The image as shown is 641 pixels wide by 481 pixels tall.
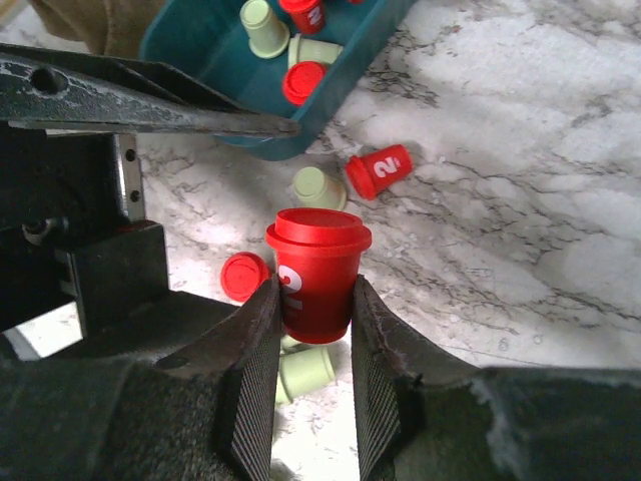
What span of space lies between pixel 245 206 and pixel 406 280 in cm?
14.7

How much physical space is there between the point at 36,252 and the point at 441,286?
9.50 inches

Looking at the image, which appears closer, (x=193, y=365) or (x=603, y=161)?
(x=193, y=365)

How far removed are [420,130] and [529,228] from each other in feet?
0.363

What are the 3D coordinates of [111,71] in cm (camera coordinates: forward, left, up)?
(15.6, 8.4, 6.8)

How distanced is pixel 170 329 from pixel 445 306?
18.9 cm

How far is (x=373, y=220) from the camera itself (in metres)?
0.307

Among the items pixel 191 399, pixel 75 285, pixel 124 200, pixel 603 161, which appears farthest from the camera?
pixel 603 161

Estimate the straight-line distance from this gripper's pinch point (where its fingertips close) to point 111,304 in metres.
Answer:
0.099

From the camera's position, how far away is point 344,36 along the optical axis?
0.340 metres

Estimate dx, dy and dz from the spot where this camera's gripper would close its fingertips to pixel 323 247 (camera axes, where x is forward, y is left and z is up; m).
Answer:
(-0.026, -0.006, 0.017)

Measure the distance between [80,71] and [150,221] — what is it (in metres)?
0.076

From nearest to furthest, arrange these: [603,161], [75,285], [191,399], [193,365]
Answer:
[191,399] < [193,365] < [75,285] < [603,161]

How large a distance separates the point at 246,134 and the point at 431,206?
0.624ft

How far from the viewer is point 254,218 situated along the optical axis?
0.332 m

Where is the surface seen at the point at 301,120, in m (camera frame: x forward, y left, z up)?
(0.273, 0.014, 0.085)

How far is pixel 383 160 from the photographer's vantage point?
284 millimetres

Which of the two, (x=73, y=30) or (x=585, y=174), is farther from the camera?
(x=73, y=30)

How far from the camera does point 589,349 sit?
0.255m

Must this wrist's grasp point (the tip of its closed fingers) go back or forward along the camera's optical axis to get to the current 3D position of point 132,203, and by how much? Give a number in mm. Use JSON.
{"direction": "forward", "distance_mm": 43}

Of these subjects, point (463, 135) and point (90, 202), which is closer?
point (90, 202)

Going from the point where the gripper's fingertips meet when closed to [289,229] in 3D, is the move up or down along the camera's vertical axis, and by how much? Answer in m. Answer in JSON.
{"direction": "up", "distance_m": 0.022}

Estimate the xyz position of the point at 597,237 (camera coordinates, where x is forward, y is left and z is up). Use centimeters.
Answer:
(26.6, -18.8, 0.3)

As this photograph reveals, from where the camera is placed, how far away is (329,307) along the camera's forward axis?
13.2 cm

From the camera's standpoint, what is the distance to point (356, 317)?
0.113 metres

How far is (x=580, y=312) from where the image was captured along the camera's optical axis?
260mm

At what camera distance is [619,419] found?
1.26 inches
